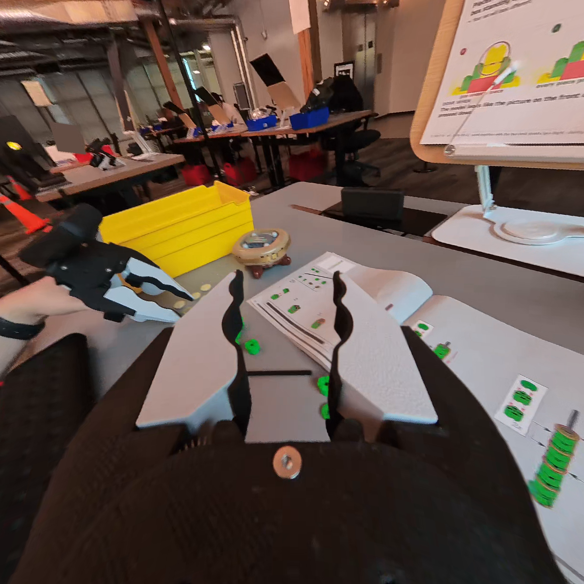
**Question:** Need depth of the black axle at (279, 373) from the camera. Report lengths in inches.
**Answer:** 10.5 inches or so.

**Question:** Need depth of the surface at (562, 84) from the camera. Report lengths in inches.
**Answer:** 9.8 inches or so.

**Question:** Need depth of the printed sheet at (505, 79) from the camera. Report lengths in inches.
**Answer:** 11.1 inches or so.

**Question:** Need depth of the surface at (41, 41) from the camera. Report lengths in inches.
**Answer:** 175.9 inches or so.

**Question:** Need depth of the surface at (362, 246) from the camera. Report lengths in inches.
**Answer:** 17.4 inches or so.

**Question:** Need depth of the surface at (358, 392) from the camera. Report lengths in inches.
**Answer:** 2.7 inches or so.

